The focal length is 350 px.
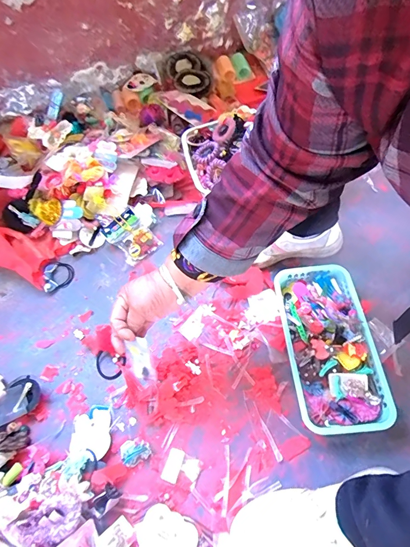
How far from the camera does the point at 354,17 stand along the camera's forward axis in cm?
16.6

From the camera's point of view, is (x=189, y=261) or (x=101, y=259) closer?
(x=189, y=261)

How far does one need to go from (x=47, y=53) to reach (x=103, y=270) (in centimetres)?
59.9

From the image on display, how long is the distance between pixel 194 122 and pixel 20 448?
77.9cm

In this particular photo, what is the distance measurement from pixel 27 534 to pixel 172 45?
43.62 inches

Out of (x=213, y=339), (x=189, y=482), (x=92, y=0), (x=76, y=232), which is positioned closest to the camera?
(x=189, y=482)

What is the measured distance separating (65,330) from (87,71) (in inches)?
28.03

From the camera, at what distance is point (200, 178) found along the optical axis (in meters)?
0.700

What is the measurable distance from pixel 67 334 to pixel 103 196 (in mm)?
286

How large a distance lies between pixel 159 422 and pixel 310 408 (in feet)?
0.748

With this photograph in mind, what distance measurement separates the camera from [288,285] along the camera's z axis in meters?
0.633

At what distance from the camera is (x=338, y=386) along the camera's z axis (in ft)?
1.702

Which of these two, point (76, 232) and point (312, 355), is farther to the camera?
point (76, 232)

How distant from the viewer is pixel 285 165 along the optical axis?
0.333 m

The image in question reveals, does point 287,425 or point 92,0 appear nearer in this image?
point 287,425

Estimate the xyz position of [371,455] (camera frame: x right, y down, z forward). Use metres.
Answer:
(0.238, 0.261, 0.497)

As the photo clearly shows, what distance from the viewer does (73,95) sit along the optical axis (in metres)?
0.918

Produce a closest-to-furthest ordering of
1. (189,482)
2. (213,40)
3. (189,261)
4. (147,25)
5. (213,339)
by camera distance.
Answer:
(189,261) → (189,482) → (213,339) → (147,25) → (213,40)

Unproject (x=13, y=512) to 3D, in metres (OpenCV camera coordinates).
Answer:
(-0.244, 0.305, 0.442)

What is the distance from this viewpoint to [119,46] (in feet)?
2.984

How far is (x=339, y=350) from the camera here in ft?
1.719

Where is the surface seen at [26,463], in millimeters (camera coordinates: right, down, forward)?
(-262, 279, 511)

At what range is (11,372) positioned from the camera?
1.955 ft
